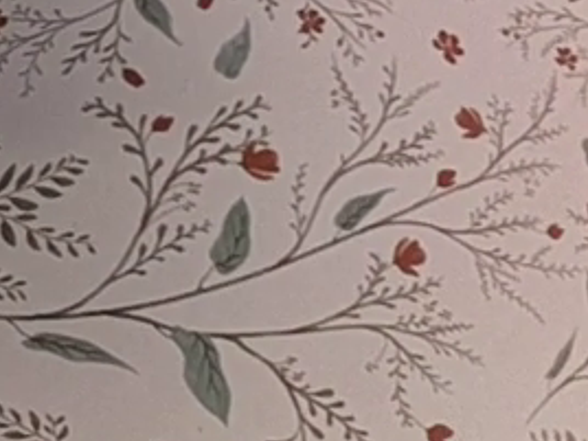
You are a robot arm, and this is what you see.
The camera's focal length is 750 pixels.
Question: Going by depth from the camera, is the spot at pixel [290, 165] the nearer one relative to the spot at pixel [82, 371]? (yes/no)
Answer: no

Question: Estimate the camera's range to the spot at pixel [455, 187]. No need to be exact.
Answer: 33 centimetres

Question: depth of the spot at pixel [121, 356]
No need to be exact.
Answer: 27 centimetres

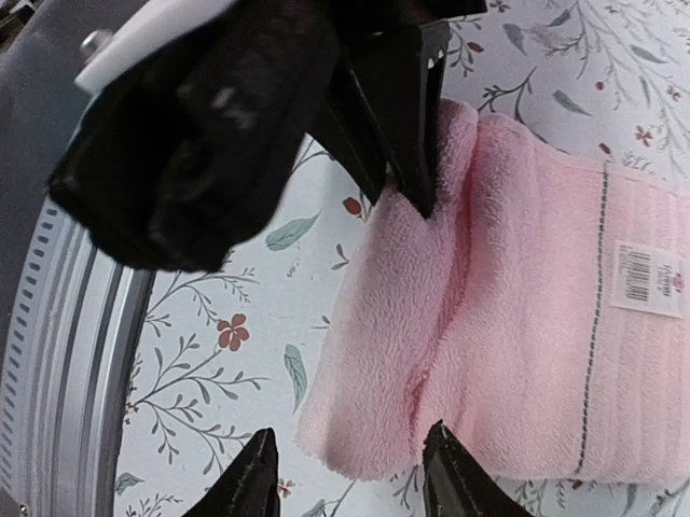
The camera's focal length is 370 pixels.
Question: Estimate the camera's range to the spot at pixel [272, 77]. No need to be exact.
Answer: 4 centimetres

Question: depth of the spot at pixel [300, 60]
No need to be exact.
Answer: 5 centimetres

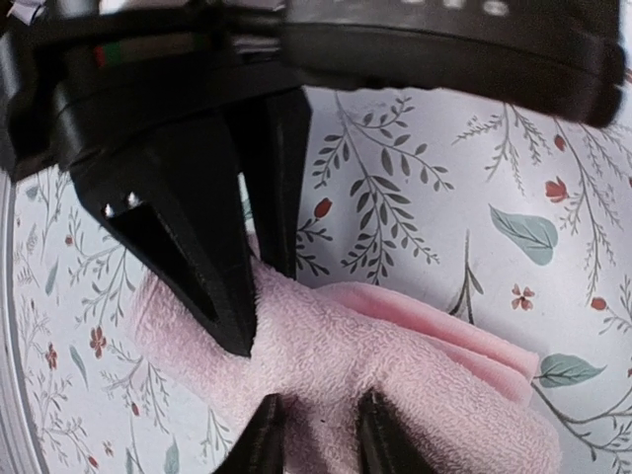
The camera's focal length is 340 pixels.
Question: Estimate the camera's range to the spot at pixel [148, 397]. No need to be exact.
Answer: 15 centimetres

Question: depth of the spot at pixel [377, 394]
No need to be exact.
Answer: 8 centimetres

